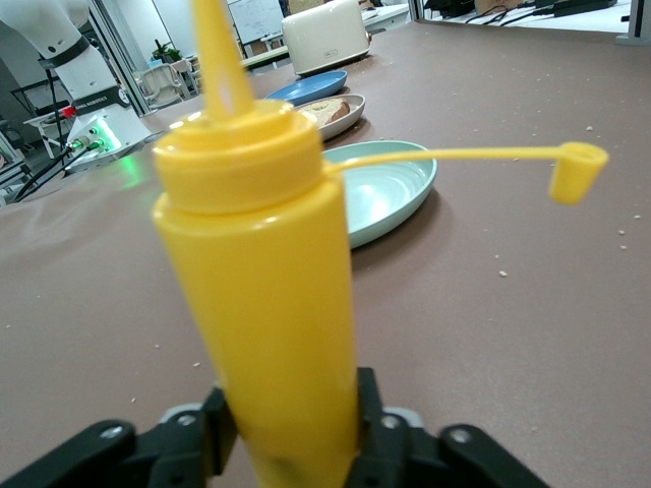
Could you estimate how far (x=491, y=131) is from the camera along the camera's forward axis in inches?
16.88

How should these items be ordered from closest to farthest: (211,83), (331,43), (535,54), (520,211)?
1. (211,83)
2. (520,211)
3. (535,54)
4. (331,43)

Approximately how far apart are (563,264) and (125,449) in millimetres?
235

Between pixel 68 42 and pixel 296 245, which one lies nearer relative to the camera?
pixel 296 245

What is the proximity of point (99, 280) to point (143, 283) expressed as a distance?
0.236 feet

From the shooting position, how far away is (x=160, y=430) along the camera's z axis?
11.3 cm

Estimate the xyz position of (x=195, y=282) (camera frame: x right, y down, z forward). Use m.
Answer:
(-0.027, 0.008, 0.081)

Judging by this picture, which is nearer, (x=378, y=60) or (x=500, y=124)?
(x=500, y=124)

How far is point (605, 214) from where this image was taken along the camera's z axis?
25.7 centimetres

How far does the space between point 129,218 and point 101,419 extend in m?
0.367

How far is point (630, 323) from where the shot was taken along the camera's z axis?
0.612 feet

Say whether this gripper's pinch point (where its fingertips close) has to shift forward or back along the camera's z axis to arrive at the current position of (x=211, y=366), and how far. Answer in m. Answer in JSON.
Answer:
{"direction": "forward", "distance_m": 0.086}

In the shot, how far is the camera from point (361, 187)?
389 mm

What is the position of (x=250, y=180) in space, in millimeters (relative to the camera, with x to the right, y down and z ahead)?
(-14, -12, 71)

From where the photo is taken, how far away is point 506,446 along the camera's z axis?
0.157 metres

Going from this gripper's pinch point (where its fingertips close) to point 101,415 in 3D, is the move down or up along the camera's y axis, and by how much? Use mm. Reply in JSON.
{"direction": "down", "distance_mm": 45}

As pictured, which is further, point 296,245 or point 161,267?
point 161,267

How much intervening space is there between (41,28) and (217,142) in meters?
1.072

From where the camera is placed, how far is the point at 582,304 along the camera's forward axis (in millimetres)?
203

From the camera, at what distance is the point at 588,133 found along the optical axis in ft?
1.176

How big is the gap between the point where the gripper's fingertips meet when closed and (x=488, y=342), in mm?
101

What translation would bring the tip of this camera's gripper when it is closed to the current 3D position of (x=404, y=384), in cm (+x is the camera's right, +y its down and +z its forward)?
(4.9, 1.0, 3.2)

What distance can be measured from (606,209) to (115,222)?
562 millimetres

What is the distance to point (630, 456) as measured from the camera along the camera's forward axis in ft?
0.466

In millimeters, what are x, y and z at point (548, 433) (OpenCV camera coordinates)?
(89, 76, 157)

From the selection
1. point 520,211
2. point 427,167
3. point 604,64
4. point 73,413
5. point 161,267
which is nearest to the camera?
point 73,413

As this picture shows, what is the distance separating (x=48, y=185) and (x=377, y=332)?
98.7 cm
